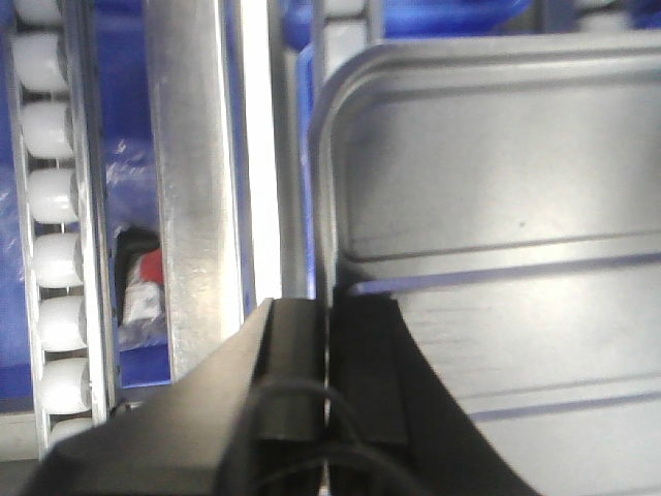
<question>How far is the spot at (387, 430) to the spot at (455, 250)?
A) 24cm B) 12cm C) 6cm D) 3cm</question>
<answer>C</answer>
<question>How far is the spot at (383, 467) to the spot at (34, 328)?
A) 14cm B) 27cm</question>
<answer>B</answer>
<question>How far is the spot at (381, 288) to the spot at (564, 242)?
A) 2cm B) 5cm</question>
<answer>B</answer>
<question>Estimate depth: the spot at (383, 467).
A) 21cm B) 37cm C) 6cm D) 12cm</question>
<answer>C</answer>
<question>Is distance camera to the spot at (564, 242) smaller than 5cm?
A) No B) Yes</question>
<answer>A</answer>
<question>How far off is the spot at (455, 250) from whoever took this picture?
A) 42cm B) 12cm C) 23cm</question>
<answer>B</answer>
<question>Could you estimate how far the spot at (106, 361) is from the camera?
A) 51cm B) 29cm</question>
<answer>B</answer>
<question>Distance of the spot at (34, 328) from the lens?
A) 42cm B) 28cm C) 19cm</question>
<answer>B</answer>
